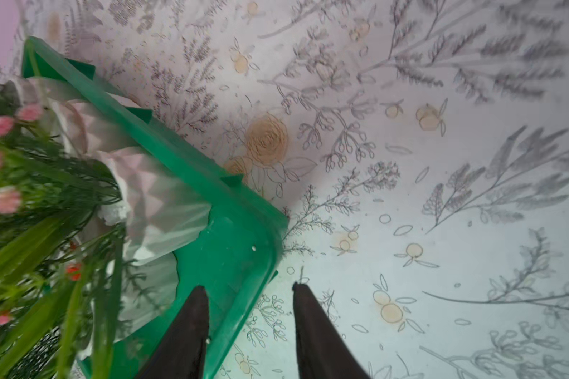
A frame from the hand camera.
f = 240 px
The TCP, moving up or down in the tool frame to center on the leaf-print table cover located at [387, 84], needs to go 6.2cm up.
Moving straight along its axis, the tool tip reaches the level of the leaf-print table cover located at [387, 84] after 9.6cm.
Relative to the end effector, the leaf-print table cover located at [387, 84] falls on the right.
